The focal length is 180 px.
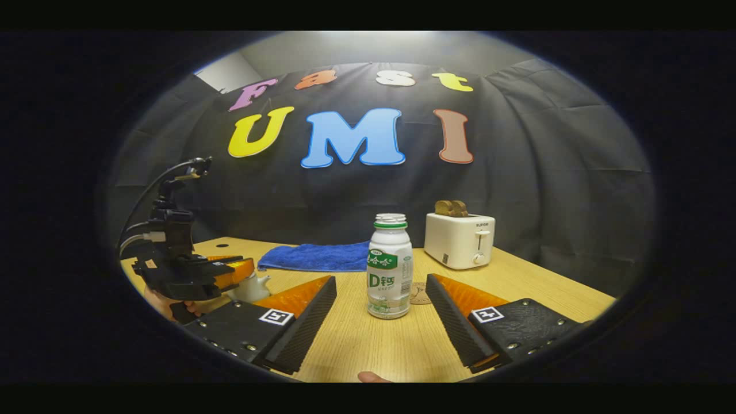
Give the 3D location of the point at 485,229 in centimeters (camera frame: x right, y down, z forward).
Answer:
(30.0, 2.6, 37.0)

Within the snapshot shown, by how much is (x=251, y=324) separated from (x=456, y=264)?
0.451 m

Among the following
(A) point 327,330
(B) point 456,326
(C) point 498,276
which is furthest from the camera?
(C) point 498,276

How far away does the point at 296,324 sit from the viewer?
0.224 feet

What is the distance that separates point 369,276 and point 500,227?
2.201 feet

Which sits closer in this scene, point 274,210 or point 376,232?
point 376,232

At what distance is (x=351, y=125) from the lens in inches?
21.34

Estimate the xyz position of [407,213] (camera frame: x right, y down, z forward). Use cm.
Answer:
(13.7, -2.9, 60.6)

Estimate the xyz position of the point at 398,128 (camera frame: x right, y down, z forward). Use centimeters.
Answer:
(10.9, -38.5, 54.5)

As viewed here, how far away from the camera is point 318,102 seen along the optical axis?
0.516 m

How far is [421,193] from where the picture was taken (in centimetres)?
59.3

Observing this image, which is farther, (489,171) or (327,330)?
(489,171)

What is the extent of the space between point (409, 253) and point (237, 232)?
798mm

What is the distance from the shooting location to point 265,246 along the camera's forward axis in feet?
1.923

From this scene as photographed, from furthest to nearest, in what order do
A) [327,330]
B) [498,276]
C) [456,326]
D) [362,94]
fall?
[362,94] > [498,276] > [327,330] > [456,326]

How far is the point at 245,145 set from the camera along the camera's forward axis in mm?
546

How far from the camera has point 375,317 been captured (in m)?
0.236

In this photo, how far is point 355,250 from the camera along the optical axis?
0.515 metres

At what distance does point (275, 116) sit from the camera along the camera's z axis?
1.715 ft

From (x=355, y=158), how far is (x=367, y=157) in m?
0.042

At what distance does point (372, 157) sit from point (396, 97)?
339 millimetres

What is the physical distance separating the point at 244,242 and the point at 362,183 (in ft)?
1.919

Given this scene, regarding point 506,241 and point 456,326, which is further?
point 506,241
